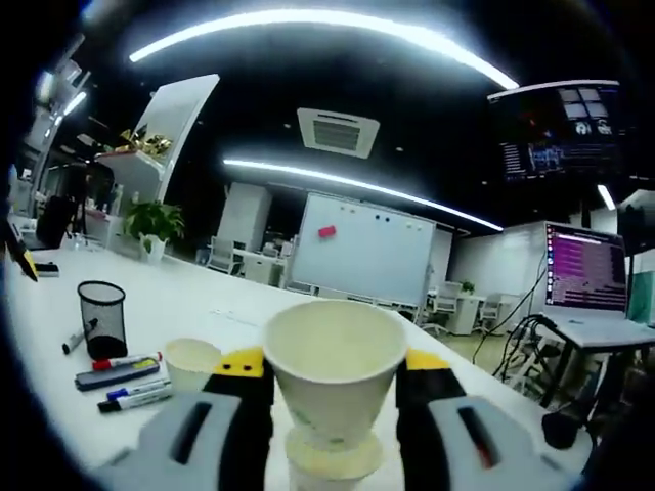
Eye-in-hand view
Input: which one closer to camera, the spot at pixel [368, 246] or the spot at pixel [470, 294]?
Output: The spot at pixel [368, 246].
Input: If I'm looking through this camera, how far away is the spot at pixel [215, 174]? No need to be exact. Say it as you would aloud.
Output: Four hundred sixty-four centimetres.
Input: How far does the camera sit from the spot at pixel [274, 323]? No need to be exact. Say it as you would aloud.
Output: Eleven centimetres.
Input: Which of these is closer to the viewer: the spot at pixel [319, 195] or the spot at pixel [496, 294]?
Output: The spot at pixel [319, 195].
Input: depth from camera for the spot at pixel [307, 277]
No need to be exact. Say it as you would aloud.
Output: One hundred thirty-four centimetres.
